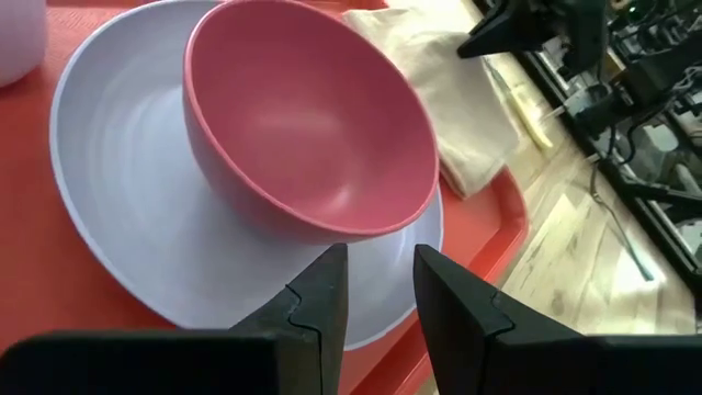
Q: Would the gripper still be short of the bowl @ (x=313, y=144) after advancing 30 cm in the direction it points? True or false?
A: false
Q: What's the approach distance from the fingertips to the red tray @ (x=61, y=294)?
A: 4.0 cm
Q: Looking at the image, how far left or right of the fingertips is the red tray @ (x=61, y=294)?
A: 14.4 cm left
